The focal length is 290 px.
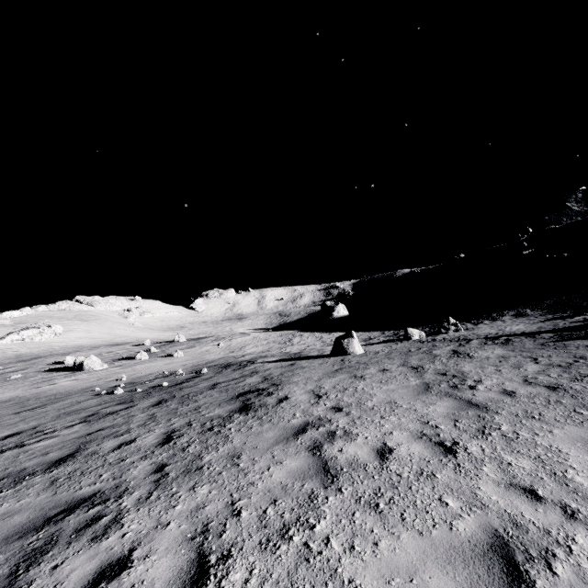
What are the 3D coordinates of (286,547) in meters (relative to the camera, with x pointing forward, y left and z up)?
(3.33, 0.09, -2.87)

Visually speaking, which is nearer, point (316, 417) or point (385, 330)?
point (316, 417)

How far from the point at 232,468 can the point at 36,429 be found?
26.6 feet

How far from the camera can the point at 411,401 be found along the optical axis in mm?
7414

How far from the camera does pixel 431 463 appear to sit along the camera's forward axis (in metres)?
4.67

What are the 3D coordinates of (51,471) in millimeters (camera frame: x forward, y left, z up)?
(5902, 4860, -3569)

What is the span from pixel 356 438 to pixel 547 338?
11315 mm

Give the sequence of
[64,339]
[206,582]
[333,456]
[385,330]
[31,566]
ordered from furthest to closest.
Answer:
[64,339], [385,330], [333,456], [31,566], [206,582]

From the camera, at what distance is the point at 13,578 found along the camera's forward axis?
3338 millimetres

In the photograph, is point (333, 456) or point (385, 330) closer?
point (333, 456)

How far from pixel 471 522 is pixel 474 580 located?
0.78m

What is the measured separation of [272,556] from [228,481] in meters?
1.74

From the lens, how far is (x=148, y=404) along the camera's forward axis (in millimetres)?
10484

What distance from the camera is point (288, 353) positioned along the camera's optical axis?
73.0ft

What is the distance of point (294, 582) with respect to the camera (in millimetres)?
2893

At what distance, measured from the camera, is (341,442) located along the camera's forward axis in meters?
5.69

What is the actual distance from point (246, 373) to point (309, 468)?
32.4 feet

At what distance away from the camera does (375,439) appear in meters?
5.66

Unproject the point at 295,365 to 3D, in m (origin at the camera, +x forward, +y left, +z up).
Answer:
(15.00, -0.07, -3.63)

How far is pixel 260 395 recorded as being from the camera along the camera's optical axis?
959 cm

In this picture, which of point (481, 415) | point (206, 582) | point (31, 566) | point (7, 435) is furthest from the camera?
point (7, 435)

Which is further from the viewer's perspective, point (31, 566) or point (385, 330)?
point (385, 330)

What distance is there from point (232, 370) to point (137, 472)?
34.8ft
